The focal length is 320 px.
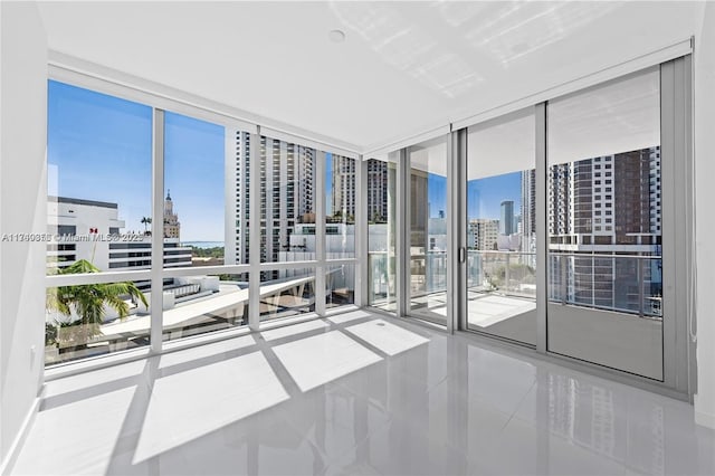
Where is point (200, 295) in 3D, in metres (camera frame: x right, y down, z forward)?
(-1.87, 0.68, 3.79)

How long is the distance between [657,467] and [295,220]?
4.24 m

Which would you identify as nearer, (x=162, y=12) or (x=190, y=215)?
(x=162, y=12)

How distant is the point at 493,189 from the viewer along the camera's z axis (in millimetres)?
3793

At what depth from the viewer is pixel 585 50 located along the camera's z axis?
8.46ft

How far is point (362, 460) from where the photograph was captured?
5.78 feet

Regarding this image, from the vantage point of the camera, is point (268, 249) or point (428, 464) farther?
point (268, 249)

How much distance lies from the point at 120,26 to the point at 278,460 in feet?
10.1

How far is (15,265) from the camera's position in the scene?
1799 millimetres

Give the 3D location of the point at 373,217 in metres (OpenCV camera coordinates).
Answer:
(0.27, -0.35, 5.36)

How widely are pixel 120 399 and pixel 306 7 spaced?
314 centimetres

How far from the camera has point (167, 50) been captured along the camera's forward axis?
2588 millimetres

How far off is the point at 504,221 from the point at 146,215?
3947 mm

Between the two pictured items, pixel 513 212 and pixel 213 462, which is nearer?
pixel 213 462

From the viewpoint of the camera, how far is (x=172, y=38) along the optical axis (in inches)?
95.7

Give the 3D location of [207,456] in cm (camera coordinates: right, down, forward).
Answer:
(-85, 123, 179)

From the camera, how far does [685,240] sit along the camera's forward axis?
7.93 feet

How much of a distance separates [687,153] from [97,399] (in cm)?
483

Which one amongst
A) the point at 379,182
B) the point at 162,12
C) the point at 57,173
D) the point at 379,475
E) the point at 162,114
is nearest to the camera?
the point at 379,475

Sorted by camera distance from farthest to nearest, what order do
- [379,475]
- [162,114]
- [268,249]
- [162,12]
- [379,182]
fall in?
[379,182] > [268,249] > [162,114] > [162,12] > [379,475]

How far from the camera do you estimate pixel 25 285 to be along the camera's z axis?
1.98m

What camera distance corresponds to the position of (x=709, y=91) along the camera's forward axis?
2006mm

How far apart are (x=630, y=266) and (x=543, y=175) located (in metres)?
1.14
